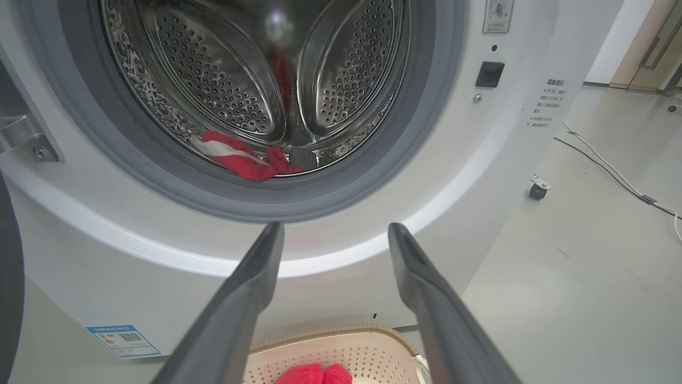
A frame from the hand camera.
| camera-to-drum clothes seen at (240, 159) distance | 30.0 cm |
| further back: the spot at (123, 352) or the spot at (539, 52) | the spot at (123, 352) |
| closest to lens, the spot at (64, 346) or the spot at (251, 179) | the spot at (251, 179) |
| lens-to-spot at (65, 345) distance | 40.5 cm |
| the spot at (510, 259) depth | 64.4 cm |
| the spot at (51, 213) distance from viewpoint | 21.8 cm |
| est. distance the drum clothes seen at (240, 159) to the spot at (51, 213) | 17.1 cm |
